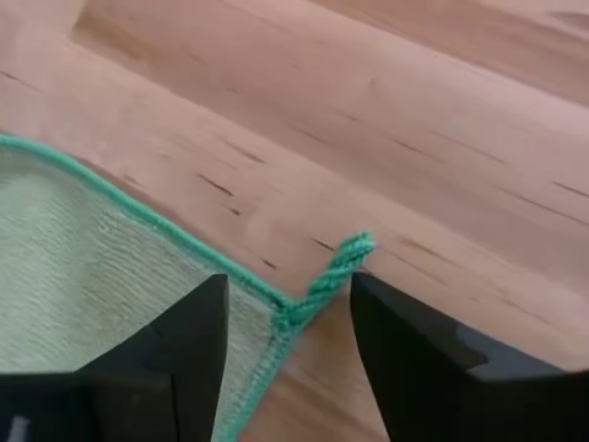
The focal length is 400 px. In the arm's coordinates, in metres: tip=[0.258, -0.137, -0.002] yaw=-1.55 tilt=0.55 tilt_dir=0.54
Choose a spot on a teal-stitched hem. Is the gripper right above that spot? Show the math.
Teal-stitched hem: pixel (288, 321)
Going straight down, the gripper lands at: (303, 289)
Offset right in the picture ≈ -0.004 m
Offset up in the picture ≈ -0.010 m
Picture right, in the arm's axes = (cos(yaw), sin(yaw)) = (cos(-1.55), sin(-1.55)) = (0.021, -1.000)
Picture up, in the arm's axes = (-sin(yaw), cos(yaw)) = (1.000, 0.021)
Move = offset right × picture right + offset up × picture up = -0.004 × (0.021, -1.000) + (-0.010) × (1.000, 0.021) = (-0.010, 0.004) m
Goal = tip + move = (0.258, -0.137) + (-0.010, 0.004) = (0.248, -0.133) m
Distance to move = √((-0.010)² + 0.004²) = 0.011 m
Lined up (within 0.02 m)? 0.011 < 0.02, so yes
